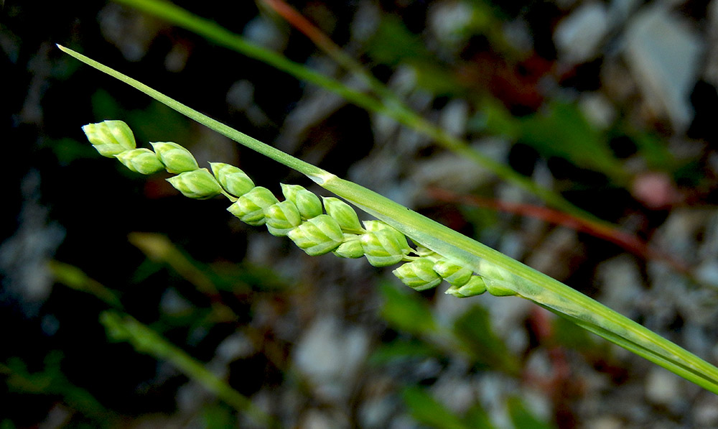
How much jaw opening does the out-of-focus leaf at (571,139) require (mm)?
7 millimetres.
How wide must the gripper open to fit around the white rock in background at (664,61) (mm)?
12 millimetres.
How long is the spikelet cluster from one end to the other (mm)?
30 millimetres.
